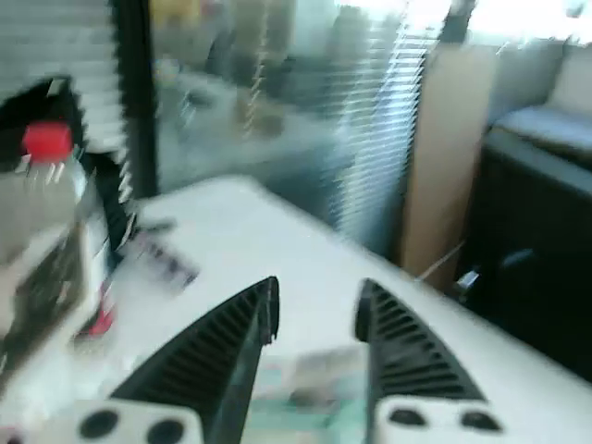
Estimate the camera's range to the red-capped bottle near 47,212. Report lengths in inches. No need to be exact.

The estimated depth of the red-capped bottle near 47,212 from the camera is 14 in.

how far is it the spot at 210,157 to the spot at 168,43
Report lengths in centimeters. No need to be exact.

Measured in 3D, the distance from the spot at 210,157 to the spot at 168,43 is 22 cm.

